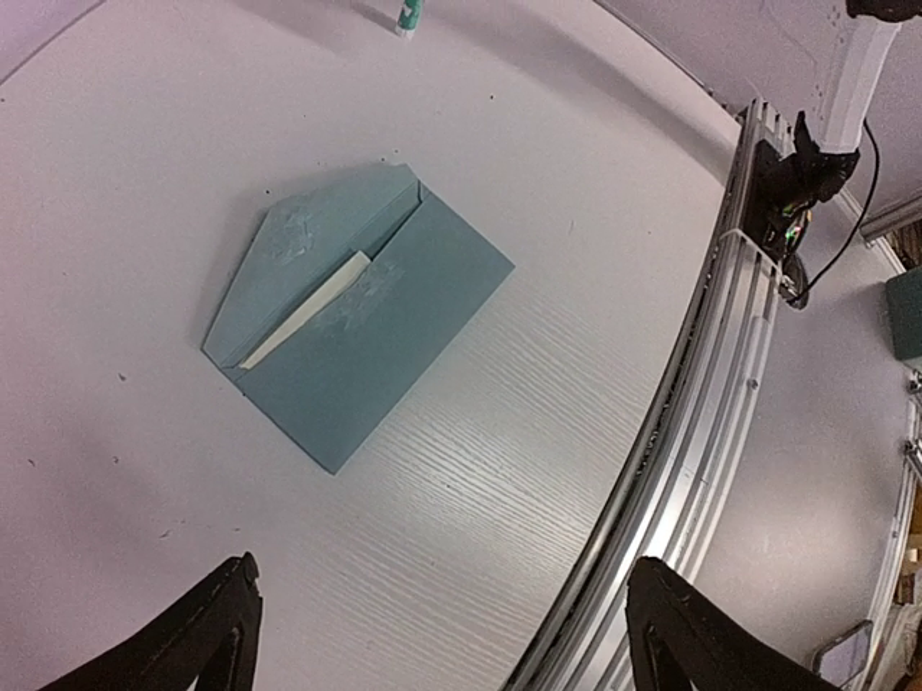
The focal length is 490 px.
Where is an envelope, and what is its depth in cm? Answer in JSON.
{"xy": [363, 274], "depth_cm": 36.5}
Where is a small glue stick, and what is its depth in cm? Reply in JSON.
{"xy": [408, 20], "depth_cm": 41.9}
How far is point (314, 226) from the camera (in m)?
0.36
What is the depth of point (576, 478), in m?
0.38
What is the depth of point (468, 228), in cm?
40.2
